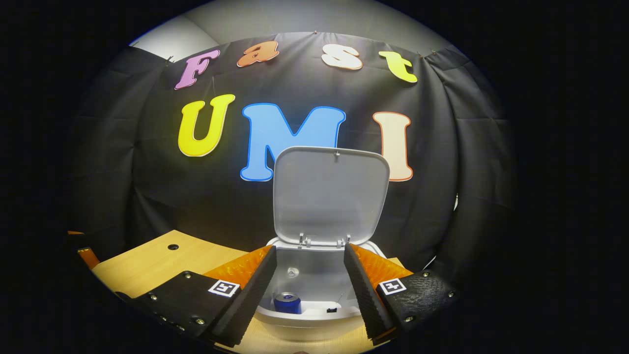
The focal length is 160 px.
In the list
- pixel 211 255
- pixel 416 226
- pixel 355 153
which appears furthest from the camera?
pixel 416 226

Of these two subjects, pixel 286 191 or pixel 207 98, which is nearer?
pixel 286 191

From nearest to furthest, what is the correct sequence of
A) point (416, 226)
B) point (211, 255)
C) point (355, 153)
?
point (355, 153)
point (211, 255)
point (416, 226)

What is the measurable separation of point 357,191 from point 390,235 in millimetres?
444

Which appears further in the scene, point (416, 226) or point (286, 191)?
point (416, 226)

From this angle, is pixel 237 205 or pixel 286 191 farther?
pixel 237 205

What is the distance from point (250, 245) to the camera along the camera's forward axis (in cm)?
54.6

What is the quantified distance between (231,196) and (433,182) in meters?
0.810

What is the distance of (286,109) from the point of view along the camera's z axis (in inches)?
19.24

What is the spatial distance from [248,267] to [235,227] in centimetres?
52.2

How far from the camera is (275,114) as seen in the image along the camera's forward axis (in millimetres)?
484

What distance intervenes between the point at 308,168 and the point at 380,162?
4.87 inches

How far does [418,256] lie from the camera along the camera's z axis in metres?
0.551

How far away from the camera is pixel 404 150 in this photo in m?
0.508

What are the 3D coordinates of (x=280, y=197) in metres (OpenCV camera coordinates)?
(-0.050, 0.031, 0.254)

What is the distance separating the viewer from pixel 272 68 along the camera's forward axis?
47.3 cm

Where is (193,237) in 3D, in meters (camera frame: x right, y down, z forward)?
(-0.573, 0.315, 0.554)

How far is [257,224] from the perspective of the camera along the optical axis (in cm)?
53.3

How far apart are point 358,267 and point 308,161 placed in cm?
18.3

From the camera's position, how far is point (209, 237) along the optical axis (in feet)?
1.792

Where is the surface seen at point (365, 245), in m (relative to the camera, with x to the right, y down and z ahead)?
(0.110, 0.148, 0.277)

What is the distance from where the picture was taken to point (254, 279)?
0.259 ft

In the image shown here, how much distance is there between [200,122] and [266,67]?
0.378 metres
